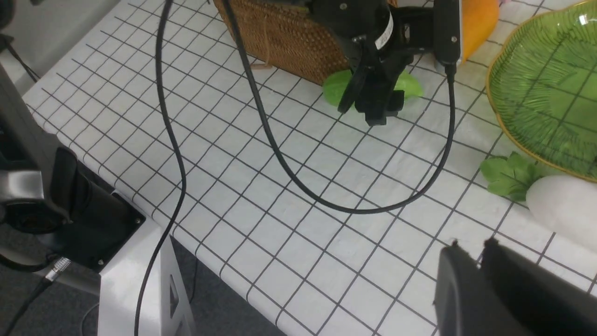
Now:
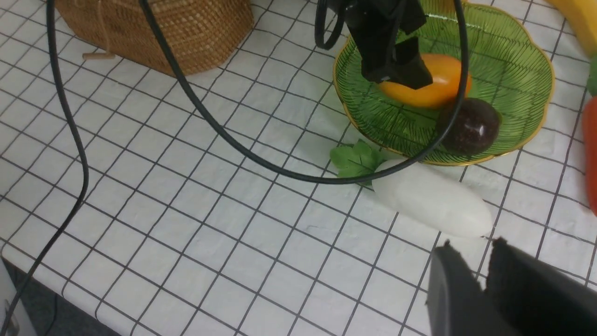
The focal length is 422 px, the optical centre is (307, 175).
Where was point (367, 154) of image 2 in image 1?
[523, 168]
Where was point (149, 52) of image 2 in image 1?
[302, 62]
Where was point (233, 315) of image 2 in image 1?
[372, 316]
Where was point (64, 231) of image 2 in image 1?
[223, 219]
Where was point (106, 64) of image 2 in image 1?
[263, 73]
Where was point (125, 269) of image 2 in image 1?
[273, 258]
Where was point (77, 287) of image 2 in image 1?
[232, 270]
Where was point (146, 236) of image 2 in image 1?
[293, 231]
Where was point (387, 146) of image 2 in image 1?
[545, 160]
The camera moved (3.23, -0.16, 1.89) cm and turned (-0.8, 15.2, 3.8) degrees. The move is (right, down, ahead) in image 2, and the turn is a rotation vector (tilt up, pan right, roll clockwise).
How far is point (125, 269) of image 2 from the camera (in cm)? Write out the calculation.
Same point in image 1: (273, 258)
Lens distortion: small
Without the rotation = (273, 258) rotated by (0.8, -15.2, -3.8) degrees = (161, 262)
Parallax in x = 161 - 125 = 36 px
Pixels from centre = 161 - 307 = -146 px
Depth = (focal length · move right - pixels from centre · move ahead) / parallax = (422 · 3.23 - (-146) · 1.89) / 36 = (1363.06 - (-275.94)) / 36 = 1639 / 36 = 45.5 cm
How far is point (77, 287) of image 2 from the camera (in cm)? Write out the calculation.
Same point in image 1: (232, 270)
Lens distortion: small
Without the rotation = (232, 270) rotated by (0.8, -15.2, -3.8) degrees = (115, 281)
Parallax in x = 115 - 77 = 38 px
Pixels from centre = 115 - 307 = -192 px
Depth = (focal length · move right - pixels from centre · move ahead) / parallax = (422 · 3.23 - (-192) · 1.89) / 38 = (1363.06 - (-362.88)) / 38 = 1725.94 / 38 = 45.4 cm
